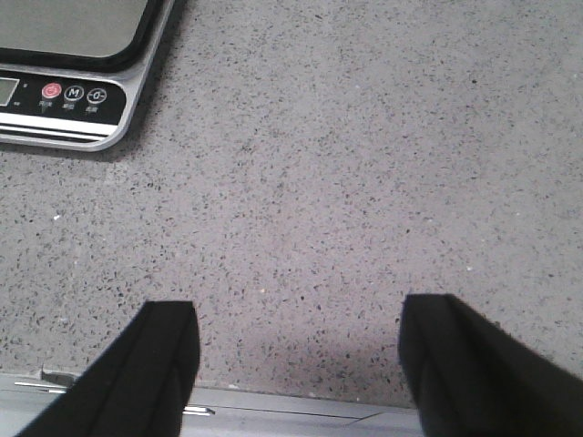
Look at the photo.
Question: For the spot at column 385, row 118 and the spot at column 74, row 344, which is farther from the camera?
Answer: The spot at column 385, row 118.

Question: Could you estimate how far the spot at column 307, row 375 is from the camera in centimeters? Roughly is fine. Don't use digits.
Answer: Twenty-three centimetres.

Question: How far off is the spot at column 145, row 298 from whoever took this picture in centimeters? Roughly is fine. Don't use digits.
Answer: Twenty-four centimetres.

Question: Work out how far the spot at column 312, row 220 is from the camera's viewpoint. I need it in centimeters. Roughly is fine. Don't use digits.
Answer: Twenty-seven centimetres.

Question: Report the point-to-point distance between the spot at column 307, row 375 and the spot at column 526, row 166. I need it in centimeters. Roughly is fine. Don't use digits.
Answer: Nineteen centimetres.

